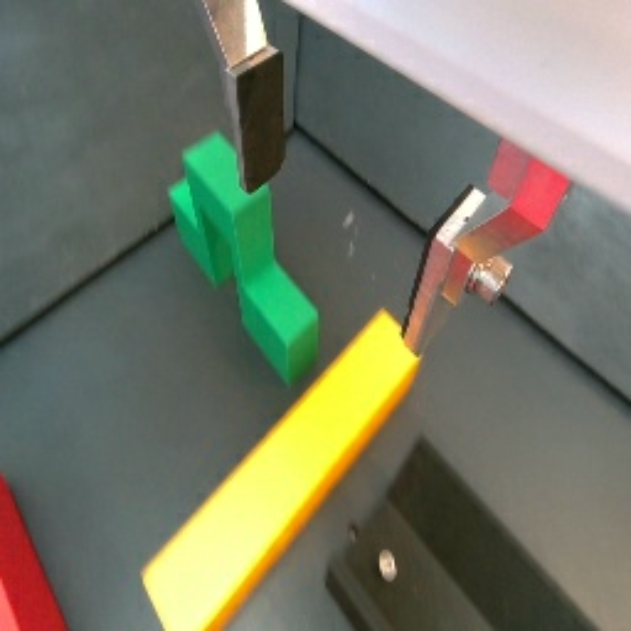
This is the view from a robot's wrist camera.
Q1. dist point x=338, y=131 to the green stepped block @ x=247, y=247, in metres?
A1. 0.204m

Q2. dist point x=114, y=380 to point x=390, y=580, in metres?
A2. 0.228m

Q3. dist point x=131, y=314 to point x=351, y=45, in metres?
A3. 0.287m

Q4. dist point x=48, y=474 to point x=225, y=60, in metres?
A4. 0.254m

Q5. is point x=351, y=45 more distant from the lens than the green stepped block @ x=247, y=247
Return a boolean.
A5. true

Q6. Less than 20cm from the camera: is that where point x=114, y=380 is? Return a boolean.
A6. false

